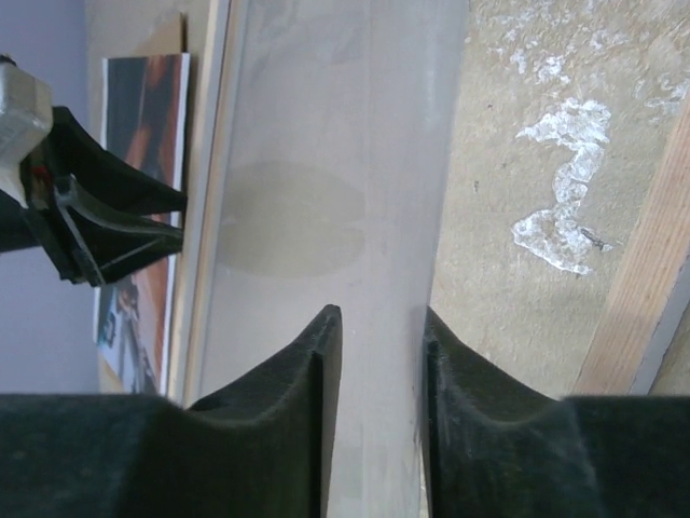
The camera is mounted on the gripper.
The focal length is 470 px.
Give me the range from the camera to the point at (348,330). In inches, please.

10.1 in

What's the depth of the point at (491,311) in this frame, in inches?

7.3 in

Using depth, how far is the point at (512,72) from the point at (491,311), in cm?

9.3 cm

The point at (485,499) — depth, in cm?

5.6 cm

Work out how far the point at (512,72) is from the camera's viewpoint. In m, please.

0.174 m

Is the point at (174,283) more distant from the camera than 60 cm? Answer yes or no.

no

